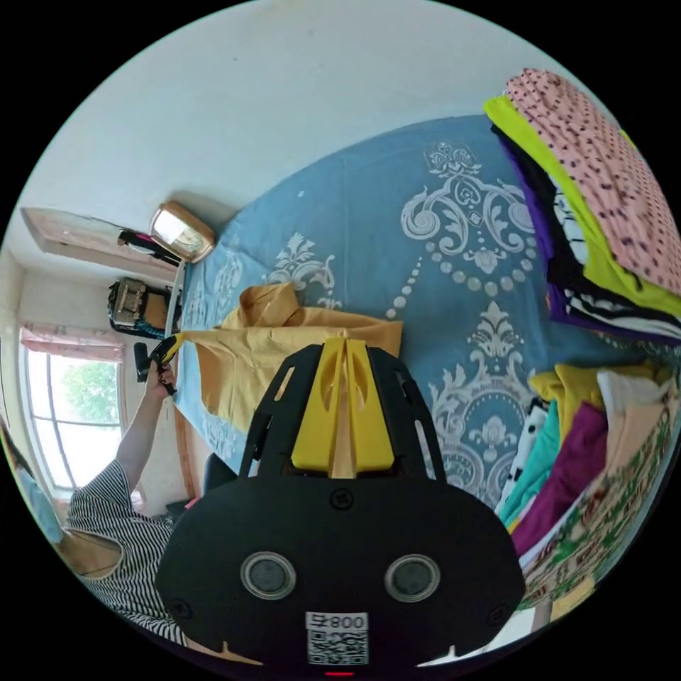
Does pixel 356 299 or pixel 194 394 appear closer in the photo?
pixel 356 299

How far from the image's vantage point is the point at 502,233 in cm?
25.0

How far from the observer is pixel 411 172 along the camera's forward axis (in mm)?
348

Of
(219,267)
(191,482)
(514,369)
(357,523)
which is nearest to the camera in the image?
(357,523)

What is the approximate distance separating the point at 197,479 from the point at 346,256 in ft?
15.870

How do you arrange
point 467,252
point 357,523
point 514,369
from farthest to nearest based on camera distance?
point 467,252 > point 514,369 > point 357,523

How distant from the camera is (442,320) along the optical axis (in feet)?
1.007

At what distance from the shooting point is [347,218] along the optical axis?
0.439m

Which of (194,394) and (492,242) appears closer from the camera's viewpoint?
(492,242)

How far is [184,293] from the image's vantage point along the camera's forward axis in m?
1.162

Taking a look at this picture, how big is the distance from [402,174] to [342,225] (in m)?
0.202

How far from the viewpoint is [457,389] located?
28.0 centimetres

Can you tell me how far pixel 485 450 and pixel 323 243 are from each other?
0.566 meters

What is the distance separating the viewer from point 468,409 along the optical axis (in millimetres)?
267

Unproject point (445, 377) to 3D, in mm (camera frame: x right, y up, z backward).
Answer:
(165, -51, -294)

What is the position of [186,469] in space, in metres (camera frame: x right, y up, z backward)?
(-3.395, -2.655, -2.996)

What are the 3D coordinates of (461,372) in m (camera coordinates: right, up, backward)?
(0.186, -0.041, -0.281)

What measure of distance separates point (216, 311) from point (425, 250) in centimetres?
90.2

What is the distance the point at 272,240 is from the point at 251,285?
17.5 centimetres

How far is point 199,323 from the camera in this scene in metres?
0.946

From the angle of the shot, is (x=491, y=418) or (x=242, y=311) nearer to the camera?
(x=491, y=418)

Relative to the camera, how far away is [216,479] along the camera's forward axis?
65.2 centimetres

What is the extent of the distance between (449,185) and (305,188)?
472 mm
